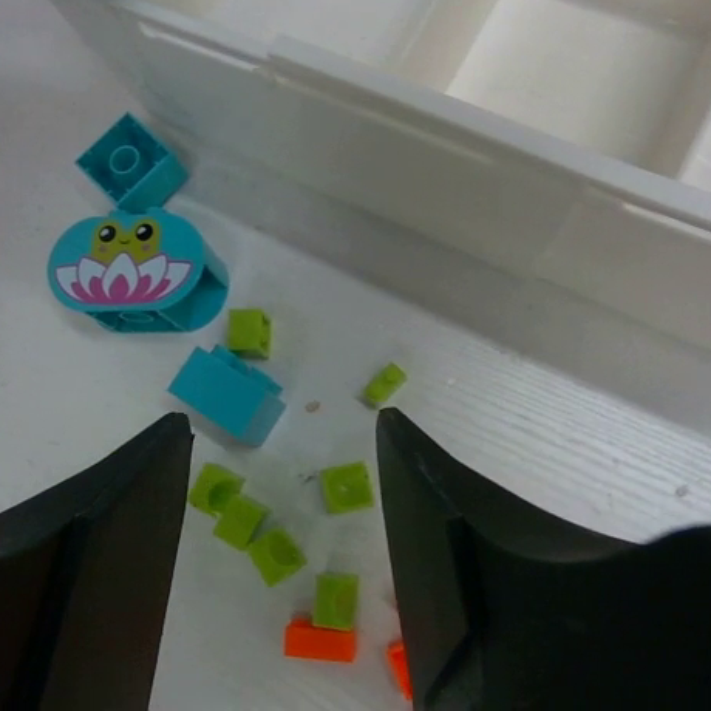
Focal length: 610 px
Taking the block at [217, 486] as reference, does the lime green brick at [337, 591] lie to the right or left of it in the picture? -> Right.
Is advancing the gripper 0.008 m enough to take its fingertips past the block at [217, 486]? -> Nope.
